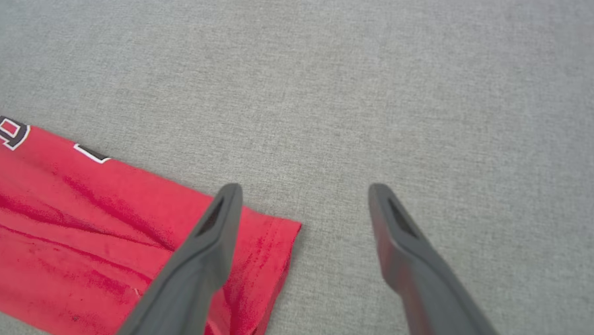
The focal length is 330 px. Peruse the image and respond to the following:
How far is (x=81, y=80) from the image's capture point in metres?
0.28

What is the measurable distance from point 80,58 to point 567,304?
41.1 cm

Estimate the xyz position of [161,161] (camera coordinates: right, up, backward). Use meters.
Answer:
(-0.100, 0.005, -0.239)

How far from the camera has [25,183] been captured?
0.765ft

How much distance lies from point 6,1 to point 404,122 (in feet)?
1.50

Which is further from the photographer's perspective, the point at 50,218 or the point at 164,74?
the point at 164,74

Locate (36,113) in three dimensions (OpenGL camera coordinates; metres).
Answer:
(-0.224, 0.046, -0.275)

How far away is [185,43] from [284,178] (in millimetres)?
156

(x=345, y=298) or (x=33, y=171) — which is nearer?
(x=345, y=298)

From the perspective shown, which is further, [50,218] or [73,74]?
[73,74]

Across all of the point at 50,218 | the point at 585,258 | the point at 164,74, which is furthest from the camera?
the point at 164,74

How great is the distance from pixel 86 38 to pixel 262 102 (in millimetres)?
197

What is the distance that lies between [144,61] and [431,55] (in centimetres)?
23.6

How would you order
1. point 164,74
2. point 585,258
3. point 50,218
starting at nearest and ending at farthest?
point 585,258 → point 50,218 → point 164,74

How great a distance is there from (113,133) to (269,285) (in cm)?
17.1

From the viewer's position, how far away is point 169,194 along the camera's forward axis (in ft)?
0.72

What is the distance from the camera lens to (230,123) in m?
0.24

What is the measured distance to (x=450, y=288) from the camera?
0.227 feet

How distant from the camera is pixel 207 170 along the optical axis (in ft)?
0.76

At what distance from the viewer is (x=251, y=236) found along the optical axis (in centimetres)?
20.6

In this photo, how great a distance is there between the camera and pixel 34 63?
0.990 ft

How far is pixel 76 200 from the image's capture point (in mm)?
225

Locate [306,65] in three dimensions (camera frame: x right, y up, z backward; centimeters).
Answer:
(0.8, 8.0, -25.6)
